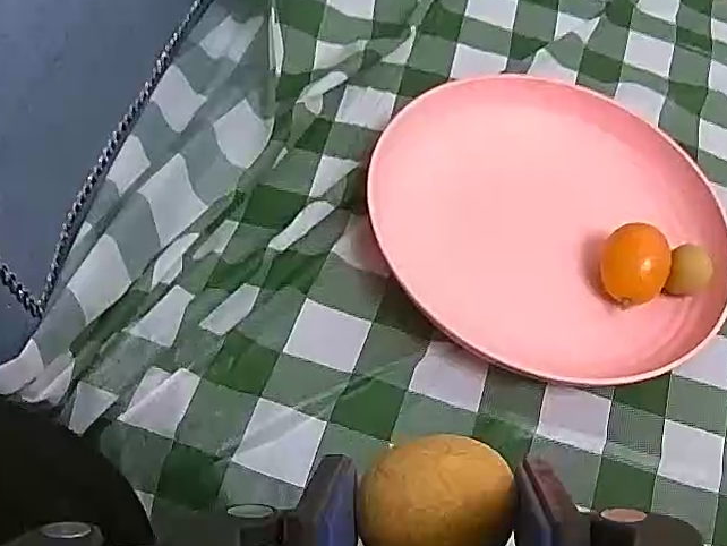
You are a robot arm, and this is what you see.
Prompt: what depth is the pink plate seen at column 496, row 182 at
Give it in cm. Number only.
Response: 45.3

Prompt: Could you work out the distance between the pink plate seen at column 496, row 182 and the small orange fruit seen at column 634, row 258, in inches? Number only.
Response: 3.5

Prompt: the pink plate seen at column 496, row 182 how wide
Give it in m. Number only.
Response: 0.198

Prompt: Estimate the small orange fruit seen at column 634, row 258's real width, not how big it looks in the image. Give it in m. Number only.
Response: 0.036

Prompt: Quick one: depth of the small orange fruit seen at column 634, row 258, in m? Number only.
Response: 0.410

